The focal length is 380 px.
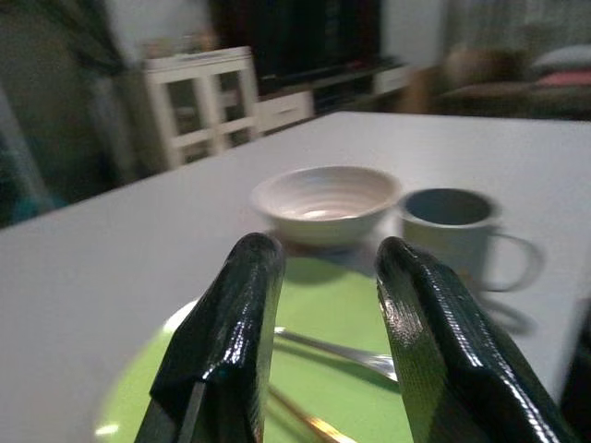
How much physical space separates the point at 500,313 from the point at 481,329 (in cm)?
26.6

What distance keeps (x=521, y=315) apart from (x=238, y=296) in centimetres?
29.1

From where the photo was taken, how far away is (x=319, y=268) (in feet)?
1.155

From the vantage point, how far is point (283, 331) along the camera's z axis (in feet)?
0.913

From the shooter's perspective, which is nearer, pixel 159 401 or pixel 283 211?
pixel 159 401

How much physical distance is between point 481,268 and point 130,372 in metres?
0.273

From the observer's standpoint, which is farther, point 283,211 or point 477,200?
point 283,211

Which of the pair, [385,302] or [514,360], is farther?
[385,302]

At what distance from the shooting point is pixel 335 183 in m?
0.462

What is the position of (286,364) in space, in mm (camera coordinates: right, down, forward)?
(-9, 97, 256)

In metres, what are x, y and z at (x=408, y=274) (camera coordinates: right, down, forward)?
(0.023, 0.011, 0.078)

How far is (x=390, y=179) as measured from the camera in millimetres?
418

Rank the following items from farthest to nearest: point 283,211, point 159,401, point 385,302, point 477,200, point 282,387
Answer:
point 283,211, point 477,200, point 282,387, point 385,302, point 159,401

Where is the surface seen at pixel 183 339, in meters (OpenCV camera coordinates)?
(-0.020, 0.020, 0.063)

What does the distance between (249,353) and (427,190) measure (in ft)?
1.010

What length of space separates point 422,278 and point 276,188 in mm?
372

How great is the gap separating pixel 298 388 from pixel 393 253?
0.177m

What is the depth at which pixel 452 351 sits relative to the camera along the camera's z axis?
0.060m

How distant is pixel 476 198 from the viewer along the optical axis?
0.324m

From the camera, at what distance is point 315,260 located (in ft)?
1.190

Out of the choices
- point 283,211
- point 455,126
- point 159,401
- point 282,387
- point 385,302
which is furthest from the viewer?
point 455,126

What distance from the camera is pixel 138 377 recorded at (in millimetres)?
245

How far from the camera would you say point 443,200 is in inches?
13.25
